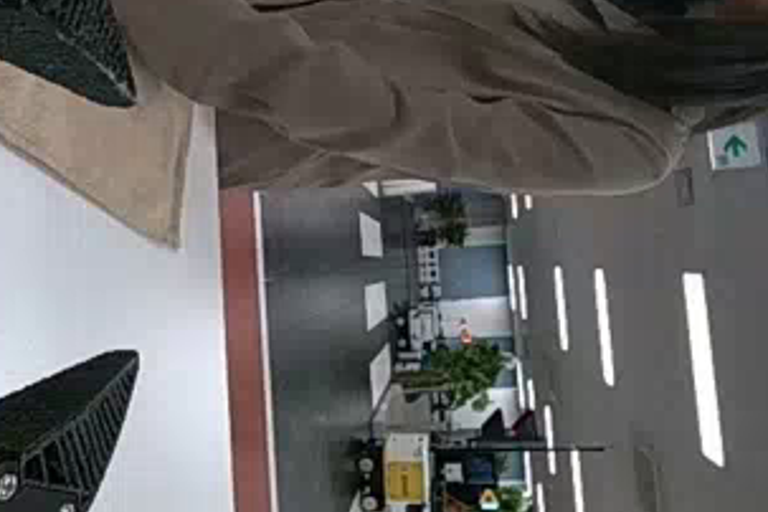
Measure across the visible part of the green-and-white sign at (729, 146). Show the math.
Actual size ≈ 22.4 cm
Endpoints: (711, 149), (758, 142)
Apparent size = √((758 − 711)² + (149 − 142)²) = 48 px
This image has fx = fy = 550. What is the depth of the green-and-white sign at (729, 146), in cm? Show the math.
Depth = focal length × actual size ÷ apparent size = 550 × 22.4 ÷ 48 = 256.7 cm
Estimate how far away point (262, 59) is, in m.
0.480
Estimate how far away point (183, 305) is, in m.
0.557
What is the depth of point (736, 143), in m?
2.742
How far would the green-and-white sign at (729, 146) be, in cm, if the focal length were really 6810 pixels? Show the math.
Depth = focal length × actual size ÷ apparent size = 6810 × 22.4 ÷ 48 = 3178.0 cm
